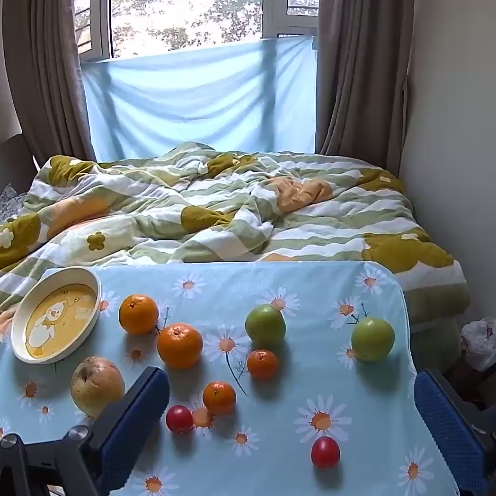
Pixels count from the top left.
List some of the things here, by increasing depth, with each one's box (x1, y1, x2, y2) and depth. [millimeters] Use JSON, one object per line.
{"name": "red cherry tomato", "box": [311, 436, 341, 469], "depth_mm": 256}
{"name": "red cherry tomato", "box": [165, 405, 194, 434], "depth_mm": 273}
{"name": "orange tangerine", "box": [202, 381, 236, 415], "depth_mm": 290}
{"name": "orange tangerine", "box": [157, 323, 203, 369], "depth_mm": 318}
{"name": "orange tangerine", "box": [247, 349, 278, 380], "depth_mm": 323}
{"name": "green apple", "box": [351, 318, 395, 362], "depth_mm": 332}
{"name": "green apple", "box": [245, 304, 286, 346], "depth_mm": 341}
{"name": "orange tangerine", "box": [119, 294, 159, 336], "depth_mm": 347}
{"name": "yellow and white bowl", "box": [11, 267, 101, 364], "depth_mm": 381}
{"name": "light blue cloth", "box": [82, 36, 317, 161], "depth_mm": 1283}

